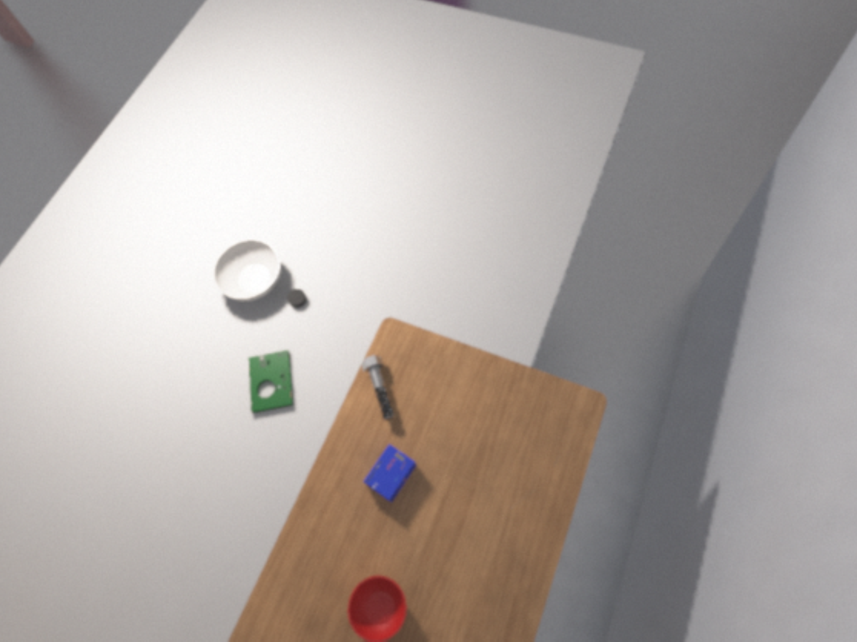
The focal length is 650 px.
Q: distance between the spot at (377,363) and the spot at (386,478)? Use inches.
Approximately 7 inches
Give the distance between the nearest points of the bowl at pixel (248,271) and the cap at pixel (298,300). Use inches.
Approximately 1 inch
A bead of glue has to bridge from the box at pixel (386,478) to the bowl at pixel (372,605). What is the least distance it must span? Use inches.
Approximately 4 inches
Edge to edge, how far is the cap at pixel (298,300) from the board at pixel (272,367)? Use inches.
Approximately 3 inches
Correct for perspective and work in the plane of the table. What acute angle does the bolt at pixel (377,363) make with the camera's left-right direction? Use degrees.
Approximately 72 degrees
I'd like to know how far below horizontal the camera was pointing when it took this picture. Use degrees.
Approximately 67 degrees
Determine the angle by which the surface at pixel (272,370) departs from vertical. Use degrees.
Approximately 89 degrees
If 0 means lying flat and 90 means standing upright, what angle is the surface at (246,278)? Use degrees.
Approximately 2 degrees
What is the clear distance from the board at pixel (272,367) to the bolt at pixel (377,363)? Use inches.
Approximately 5 inches
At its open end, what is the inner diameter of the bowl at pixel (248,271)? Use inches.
Approximately 5 inches
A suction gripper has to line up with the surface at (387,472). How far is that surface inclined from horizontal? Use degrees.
Approximately 0 degrees
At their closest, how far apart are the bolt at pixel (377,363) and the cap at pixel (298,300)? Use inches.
Approximately 7 inches
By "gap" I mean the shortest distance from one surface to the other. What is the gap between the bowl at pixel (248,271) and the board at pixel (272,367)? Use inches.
Approximately 4 inches
